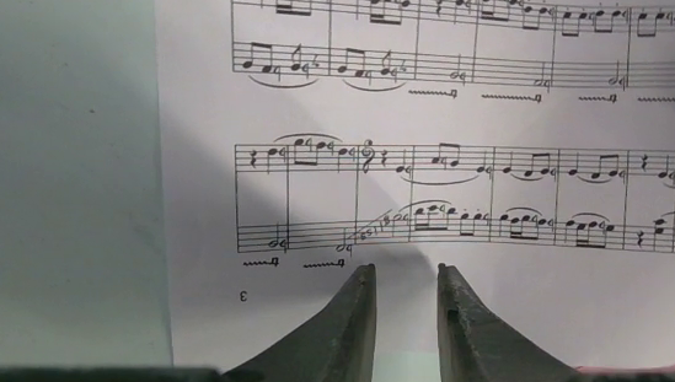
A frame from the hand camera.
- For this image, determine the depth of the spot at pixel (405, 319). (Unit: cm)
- Depth: 15.5 cm.
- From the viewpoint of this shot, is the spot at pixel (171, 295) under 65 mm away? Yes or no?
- no
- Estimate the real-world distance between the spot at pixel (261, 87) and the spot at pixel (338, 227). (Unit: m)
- I'd say 0.041 m.
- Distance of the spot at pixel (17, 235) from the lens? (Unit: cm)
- It's 13.0 cm away.
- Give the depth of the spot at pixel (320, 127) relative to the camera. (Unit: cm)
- The spot at pixel (320, 127) sits about 13.8 cm away.
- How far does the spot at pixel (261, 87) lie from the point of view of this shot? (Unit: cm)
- It's 13.3 cm away.
